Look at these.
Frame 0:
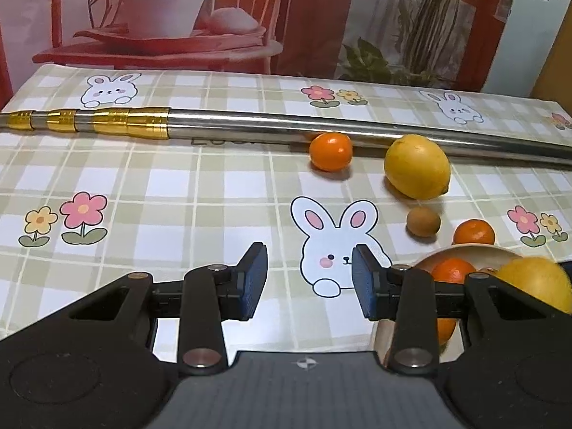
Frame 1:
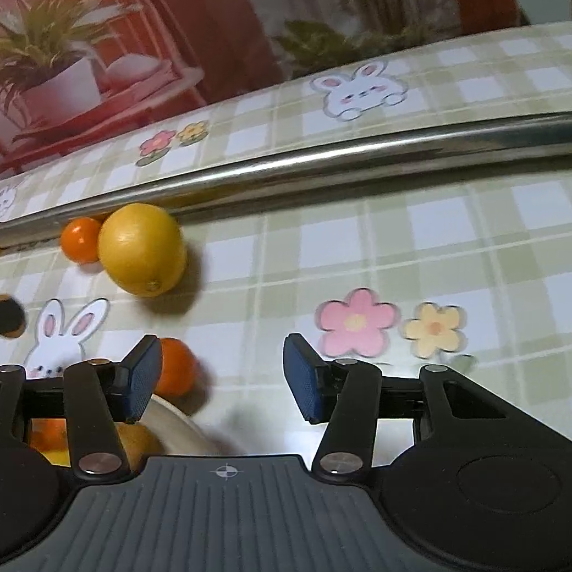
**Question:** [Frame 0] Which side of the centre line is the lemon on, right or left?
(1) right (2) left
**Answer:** (1)

